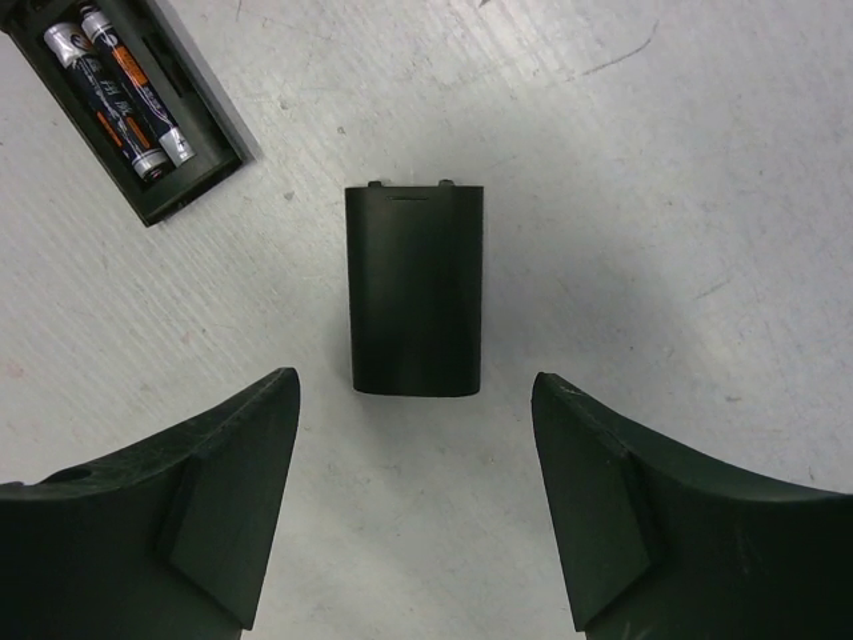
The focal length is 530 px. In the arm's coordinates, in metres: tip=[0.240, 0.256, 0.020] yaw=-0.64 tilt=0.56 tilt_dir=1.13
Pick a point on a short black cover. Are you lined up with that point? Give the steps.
Short black cover: at (413, 288)
Spot straight below the gripper: (416, 374)
Gap right in the image ≈ -0.001 m
Gap up in the image ≈ 0.025 m
Image right, in the arm's axes = (cos(yaw), sin(yaw)) = (cos(-0.64), sin(-0.64)) = (0.802, -0.597)
Image up, in the arm's axes = (-sin(yaw), cos(yaw)) = (0.597, 0.802)
Move = gap right * image right + gap up * image up = -0.001 * (0.802, -0.597) + 0.025 * (0.597, 0.802) = (0.014, 0.021) m
Goal = tip + move = (0.240, 0.256) + (0.014, 0.021) = (0.254, 0.277) m
Distance to move = sqrt(0.014^2 + 0.021^2) = 0.025 m
Lined up (within 0.02 m)? 0.025 >= 0.02, so no
